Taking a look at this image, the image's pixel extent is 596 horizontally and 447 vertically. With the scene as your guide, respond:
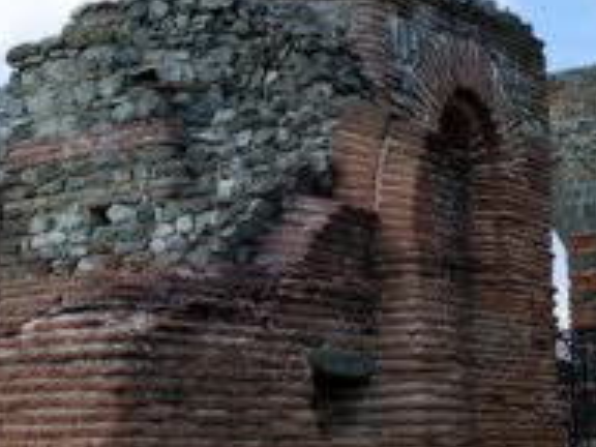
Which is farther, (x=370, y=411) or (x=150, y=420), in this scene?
(x=370, y=411)

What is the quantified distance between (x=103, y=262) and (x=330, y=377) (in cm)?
161

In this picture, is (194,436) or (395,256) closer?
(194,436)

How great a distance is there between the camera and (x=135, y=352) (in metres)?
7.36

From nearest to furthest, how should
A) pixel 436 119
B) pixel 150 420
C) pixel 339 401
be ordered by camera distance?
pixel 150 420, pixel 339 401, pixel 436 119

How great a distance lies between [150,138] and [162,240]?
615 mm

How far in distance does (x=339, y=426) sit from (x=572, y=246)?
1005 centimetres

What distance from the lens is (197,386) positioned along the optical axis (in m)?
7.64

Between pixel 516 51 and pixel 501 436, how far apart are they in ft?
9.46

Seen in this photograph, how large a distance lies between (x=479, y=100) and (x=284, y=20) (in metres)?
2.20

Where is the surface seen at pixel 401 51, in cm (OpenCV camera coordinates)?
(66, -110, 996)

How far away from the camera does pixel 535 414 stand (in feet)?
39.2

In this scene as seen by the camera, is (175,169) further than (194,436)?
Yes

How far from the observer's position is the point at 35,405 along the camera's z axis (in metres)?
7.61

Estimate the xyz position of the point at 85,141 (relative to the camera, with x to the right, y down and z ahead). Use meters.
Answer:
(-1.29, -0.50, 9.39)

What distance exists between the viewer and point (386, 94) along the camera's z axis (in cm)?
964

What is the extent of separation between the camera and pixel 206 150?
908 centimetres

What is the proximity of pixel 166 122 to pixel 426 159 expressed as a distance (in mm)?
1588

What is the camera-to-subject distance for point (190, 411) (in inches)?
299

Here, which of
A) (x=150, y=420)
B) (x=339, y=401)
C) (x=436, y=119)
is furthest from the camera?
(x=436, y=119)

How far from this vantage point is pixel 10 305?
9.52 metres

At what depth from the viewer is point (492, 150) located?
11371 millimetres

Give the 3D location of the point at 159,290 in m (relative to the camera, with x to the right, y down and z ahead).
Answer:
(-0.69, 0.33, 7.68)
